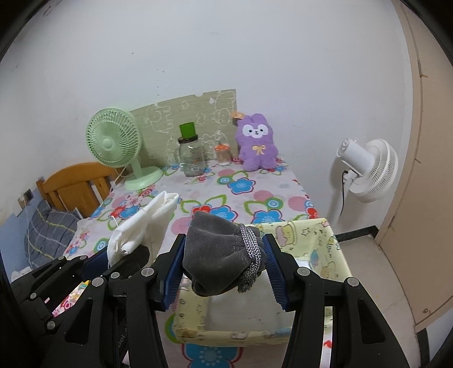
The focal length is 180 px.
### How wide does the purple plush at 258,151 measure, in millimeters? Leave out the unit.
118

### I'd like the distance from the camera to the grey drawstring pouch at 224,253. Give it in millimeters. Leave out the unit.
99

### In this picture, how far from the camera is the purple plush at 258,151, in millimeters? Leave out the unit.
560

